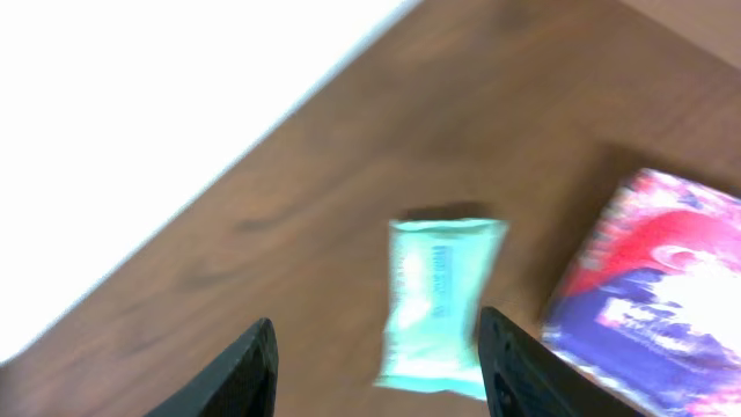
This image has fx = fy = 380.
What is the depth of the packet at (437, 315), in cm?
28.8
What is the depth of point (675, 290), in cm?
19.7
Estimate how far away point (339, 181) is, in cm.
35.2
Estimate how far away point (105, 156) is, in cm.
31.9
